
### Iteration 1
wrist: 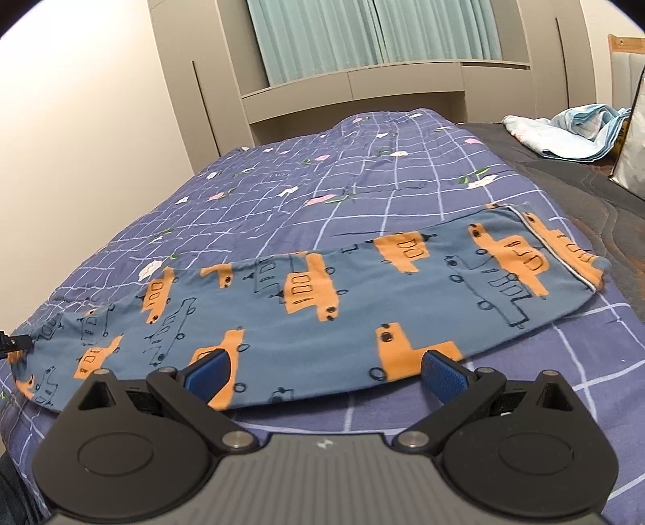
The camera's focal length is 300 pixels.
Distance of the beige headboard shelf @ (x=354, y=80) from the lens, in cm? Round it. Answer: Approx. 143 centimetres
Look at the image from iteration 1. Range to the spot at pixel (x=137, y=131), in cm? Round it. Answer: Approx. 139 centimetres
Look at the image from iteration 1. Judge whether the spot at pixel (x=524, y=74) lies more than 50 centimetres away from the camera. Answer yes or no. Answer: Yes

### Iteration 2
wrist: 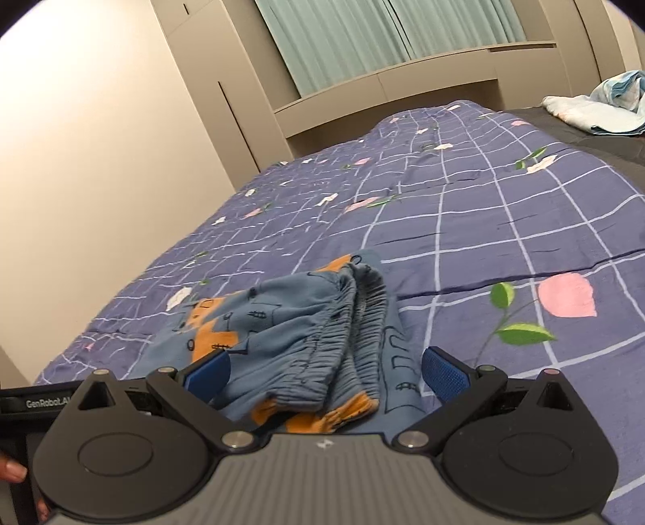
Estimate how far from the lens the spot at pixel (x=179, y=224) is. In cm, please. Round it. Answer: Approx. 161 centimetres
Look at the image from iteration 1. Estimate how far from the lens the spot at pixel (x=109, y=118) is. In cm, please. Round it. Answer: Approx. 118 centimetres
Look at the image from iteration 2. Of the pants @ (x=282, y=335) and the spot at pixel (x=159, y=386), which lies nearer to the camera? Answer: The spot at pixel (x=159, y=386)
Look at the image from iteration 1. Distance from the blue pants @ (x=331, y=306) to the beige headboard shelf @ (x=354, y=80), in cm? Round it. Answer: Approx. 169 centimetres
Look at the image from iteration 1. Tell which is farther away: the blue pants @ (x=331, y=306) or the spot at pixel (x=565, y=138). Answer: The spot at pixel (x=565, y=138)
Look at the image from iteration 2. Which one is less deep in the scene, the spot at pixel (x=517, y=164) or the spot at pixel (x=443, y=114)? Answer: The spot at pixel (x=517, y=164)
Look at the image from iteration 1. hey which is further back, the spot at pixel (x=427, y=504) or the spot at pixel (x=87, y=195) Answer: The spot at pixel (x=87, y=195)
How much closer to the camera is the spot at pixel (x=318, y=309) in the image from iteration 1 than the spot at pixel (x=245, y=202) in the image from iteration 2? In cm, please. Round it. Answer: 63 centimetres
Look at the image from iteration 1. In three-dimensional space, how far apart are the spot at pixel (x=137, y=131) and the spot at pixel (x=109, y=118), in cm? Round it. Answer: Approx. 23 centimetres
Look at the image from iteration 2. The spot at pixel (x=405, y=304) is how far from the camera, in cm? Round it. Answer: Approx. 19 centimetres
